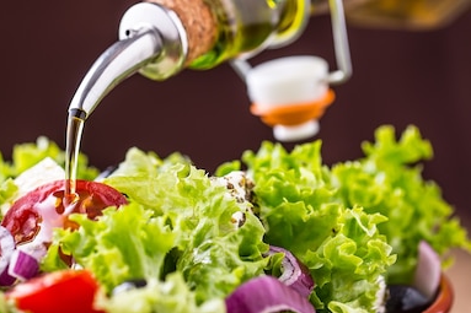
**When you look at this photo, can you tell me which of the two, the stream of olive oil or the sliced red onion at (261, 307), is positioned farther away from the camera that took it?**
The stream of olive oil.

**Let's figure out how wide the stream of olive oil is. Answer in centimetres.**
0.6 cm.

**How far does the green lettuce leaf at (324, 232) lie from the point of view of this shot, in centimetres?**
60.3 cm.

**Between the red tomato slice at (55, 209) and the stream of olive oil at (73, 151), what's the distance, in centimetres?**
3.3 cm.

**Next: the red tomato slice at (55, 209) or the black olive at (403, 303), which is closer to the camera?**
The red tomato slice.

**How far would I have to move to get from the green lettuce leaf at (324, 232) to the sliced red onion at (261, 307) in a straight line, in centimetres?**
10.1 cm.

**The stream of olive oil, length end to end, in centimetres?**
3.5 cm.

